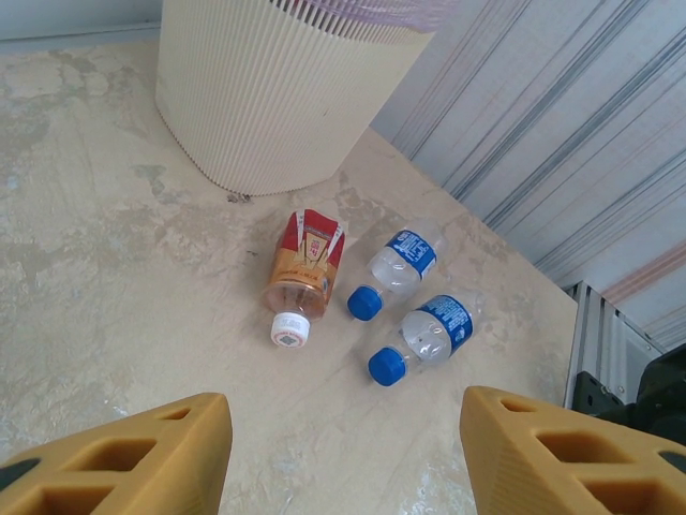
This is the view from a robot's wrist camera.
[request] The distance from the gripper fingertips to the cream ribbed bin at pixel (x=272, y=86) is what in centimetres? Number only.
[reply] 31.3
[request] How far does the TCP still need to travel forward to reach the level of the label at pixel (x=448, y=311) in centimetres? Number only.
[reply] 27.4
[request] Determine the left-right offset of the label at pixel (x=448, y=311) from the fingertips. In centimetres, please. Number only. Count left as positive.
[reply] -10.4
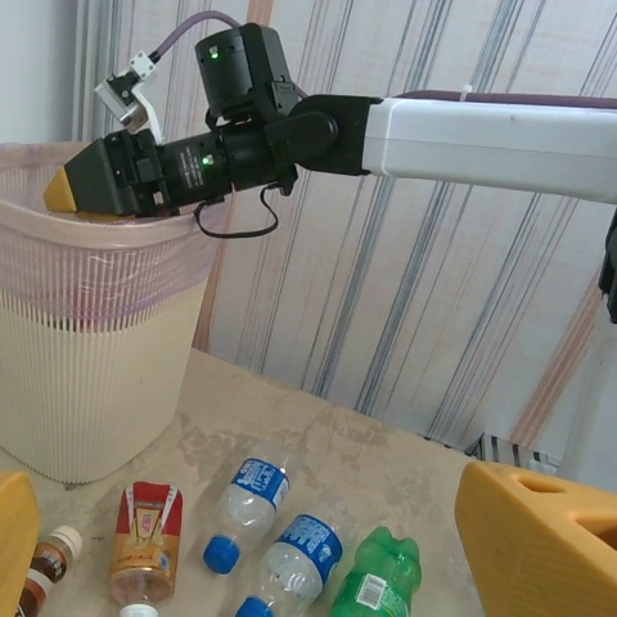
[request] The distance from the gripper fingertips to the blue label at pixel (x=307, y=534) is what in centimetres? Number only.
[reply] 41.4
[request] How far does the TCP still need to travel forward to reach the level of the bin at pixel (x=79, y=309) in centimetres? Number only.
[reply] 30.7
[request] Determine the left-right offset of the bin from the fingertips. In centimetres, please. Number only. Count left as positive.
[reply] +13.7
